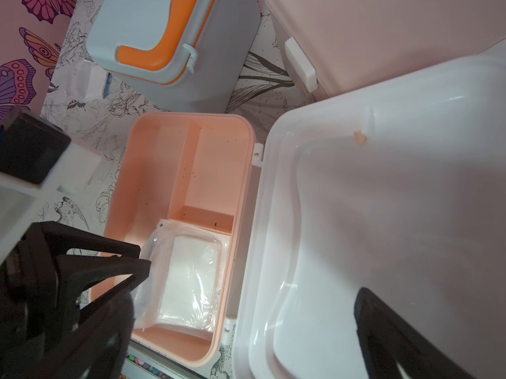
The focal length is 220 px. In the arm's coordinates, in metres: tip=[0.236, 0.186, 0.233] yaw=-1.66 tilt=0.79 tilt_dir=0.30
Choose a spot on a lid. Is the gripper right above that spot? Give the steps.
Lid: pixel (455, 16)
Going straight down, the gripper lands at: (286, 271)
Gap right in the image ≈ 0.130 m
Gap up in the image ≈ 0.165 m
Image right, in the arm's axes = (cos(yaw), sin(yaw)) = (cos(-1.66), sin(-1.66)) = (-0.089, -0.996)
Image up, in the arm's axes = (-sin(yaw), cos(yaw)) = (0.996, -0.089)
Move = gap right × image right + gap up × image up = 0.130 × (-0.089, -0.996) + 0.165 × (0.996, -0.089) = (0.153, -0.144) m
Target = tip + move = (0.236, 0.186) + (0.153, -0.144) = (0.389, 0.042) m
Distance to move = √(0.153² + (-0.144)²) = 0.210 m
Lined up (within 0.02 m)? 0.210 ≥ 0.02, so no
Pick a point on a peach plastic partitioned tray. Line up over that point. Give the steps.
Peach plastic partitioned tray: pixel (185, 172)
Going straight down, the gripper lands at: (286, 271)
Gap right in the image ≈ -0.111 m
Gap up in the image ≈ 0.092 m
Image right, in the arm's axes = (cos(yaw), sin(yaw)) = (cos(-1.66), sin(-1.66)) = (-0.089, -0.996)
Image up, in the arm's axes = (-sin(yaw), cos(yaw)) = (0.996, -0.089)
Move = gap right × image right + gap up × image up = -0.111 × (-0.089, -0.996) + 0.092 × (0.996, -0.089) = (0.102, 0.102) m
Target = tip + move = (0.236, 0.186) + (0.102, 0.102) = (0.338, 0.288) m
Distance to move = √(0.102² + 0.102²) = 0.144 m
Lined up to begin with (within 0.02 m)? 0.144 ≥ 0.02, so no
